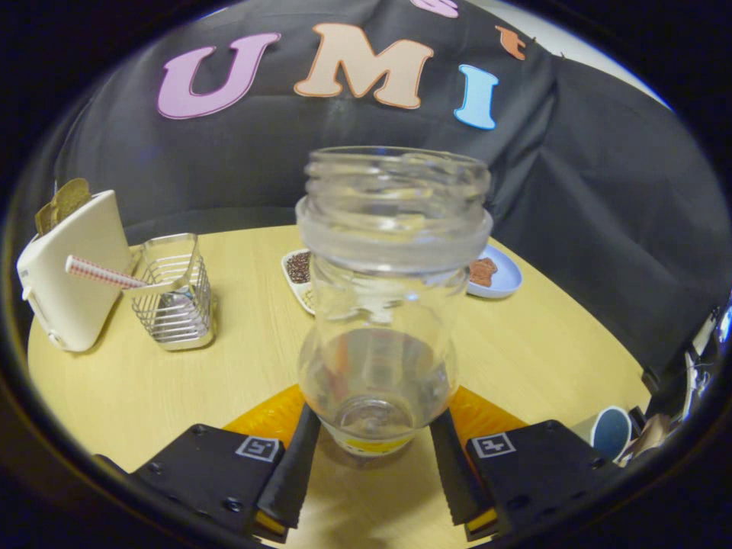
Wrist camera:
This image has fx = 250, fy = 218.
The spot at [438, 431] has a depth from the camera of 0.087 m.
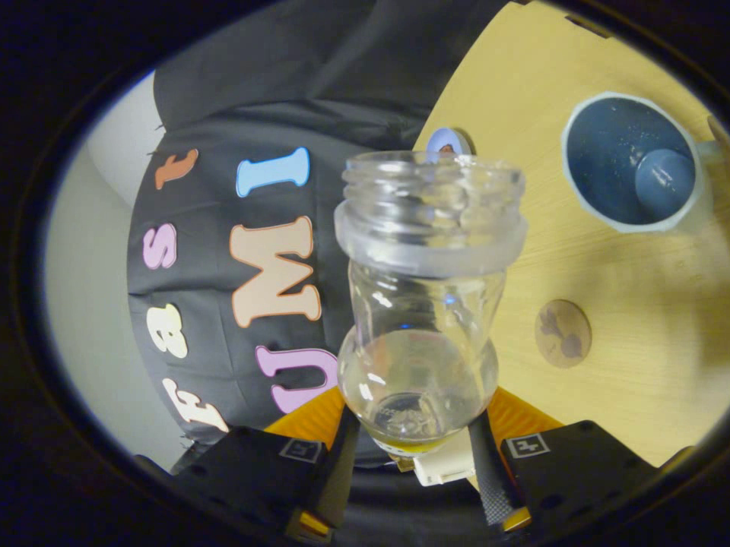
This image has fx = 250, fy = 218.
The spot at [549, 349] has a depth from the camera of 0.223 m.
